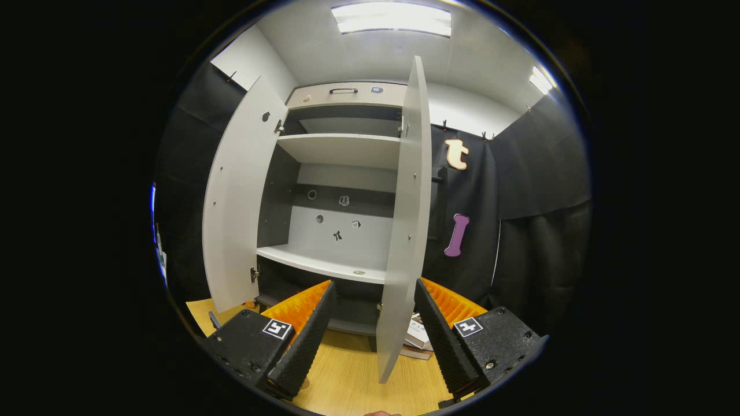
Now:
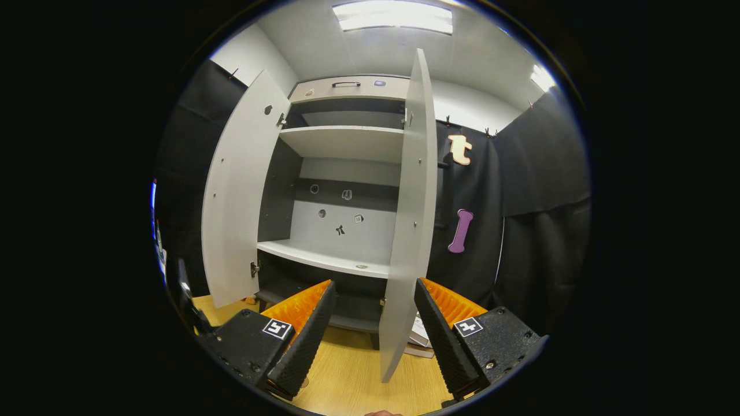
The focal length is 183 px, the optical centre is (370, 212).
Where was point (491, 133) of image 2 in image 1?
[488, 137]
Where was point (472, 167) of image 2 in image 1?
[468, 172]
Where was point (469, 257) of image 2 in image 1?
[465, 261]
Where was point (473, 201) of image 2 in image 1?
[469, 205]
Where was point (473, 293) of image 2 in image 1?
[471, 295]
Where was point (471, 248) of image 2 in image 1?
[467, 251]
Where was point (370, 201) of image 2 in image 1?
[366, 207]
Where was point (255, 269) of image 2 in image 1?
[255, 274]
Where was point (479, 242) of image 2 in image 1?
[475, 246]
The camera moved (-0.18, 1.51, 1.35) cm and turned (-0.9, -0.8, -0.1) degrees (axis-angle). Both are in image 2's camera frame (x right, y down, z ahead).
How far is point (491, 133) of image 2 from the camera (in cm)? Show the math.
Match in image 1: (488, 137)
Lens distortion: too large to triangulate
Depth ≈ 117.5 cm
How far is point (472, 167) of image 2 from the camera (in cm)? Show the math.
Match in image 1: (468, 172)
Lens distortion: too large to triangulate
Depth ≈ 105.6 cm
